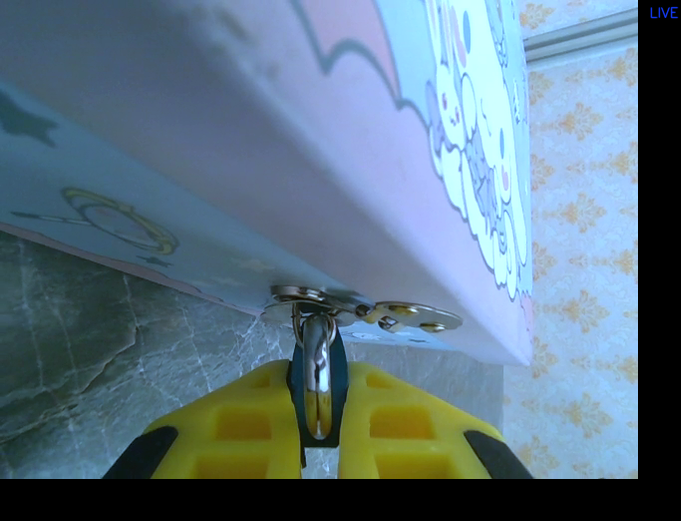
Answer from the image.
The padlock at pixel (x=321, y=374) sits 7 centimeters from the camera.
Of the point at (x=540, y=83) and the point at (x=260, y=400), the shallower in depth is the point at (x=260, y=400).
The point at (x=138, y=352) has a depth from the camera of 10 centimeters.
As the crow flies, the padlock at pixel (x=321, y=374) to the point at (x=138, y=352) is 6 centimeters.
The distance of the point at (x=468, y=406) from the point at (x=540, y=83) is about 53 centimeters.
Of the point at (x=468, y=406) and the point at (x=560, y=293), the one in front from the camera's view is the point at (x=468, y=406).
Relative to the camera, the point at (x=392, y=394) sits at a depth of 7 centimeters.
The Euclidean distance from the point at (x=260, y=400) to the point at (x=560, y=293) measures 62 centimeters.
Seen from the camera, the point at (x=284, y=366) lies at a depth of 9 centimeters.
